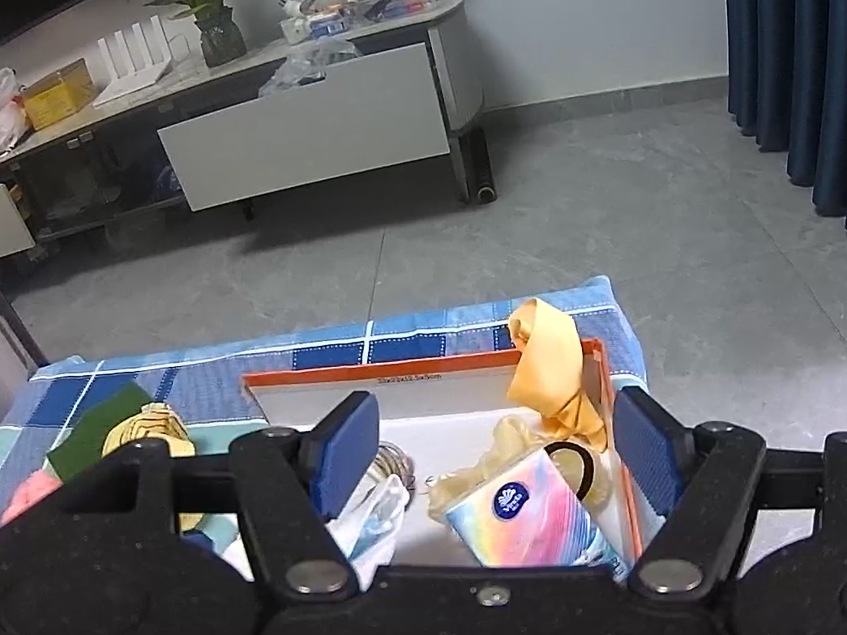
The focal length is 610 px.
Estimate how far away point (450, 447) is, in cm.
34.1
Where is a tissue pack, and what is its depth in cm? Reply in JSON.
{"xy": [519, 520], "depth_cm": 23.6}
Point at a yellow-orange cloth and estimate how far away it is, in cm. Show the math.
Pixel: (545, 381)
Endpoints: (507, 392), (581, 370)
Apparent size = sqrt((581 - 507)^2 + (392 - 370)^2) = 77 px
Real size ≈ 4.1 cm
Depth = focal length * real size / apparent size = 610 * 4.1 / 77 = 32.5 cm
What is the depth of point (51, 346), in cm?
121.8
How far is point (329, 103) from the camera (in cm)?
110.0
